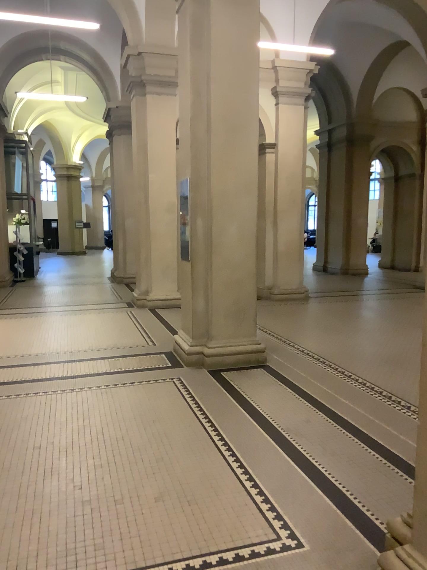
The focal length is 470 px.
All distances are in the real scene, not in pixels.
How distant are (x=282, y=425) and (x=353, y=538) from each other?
1.33 m

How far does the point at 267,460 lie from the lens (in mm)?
3084

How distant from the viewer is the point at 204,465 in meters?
3.02

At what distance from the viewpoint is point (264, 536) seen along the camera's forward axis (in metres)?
2.34

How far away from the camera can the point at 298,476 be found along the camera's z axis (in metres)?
2.89

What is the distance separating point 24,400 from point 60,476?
4.80 feet

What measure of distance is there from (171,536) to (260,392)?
2141 millimetres

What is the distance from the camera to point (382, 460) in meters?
3.09

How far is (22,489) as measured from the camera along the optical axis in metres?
2.75

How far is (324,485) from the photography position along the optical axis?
2.80 m

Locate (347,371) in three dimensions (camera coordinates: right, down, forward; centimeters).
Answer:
(138, 96, 486)

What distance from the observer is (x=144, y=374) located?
15.9ft

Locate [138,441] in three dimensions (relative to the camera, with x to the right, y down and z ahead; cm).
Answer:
(-53, 115, 336)

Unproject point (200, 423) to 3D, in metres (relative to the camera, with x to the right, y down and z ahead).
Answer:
(-0.10, 1.12, 3.67)

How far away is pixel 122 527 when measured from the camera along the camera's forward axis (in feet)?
7.88
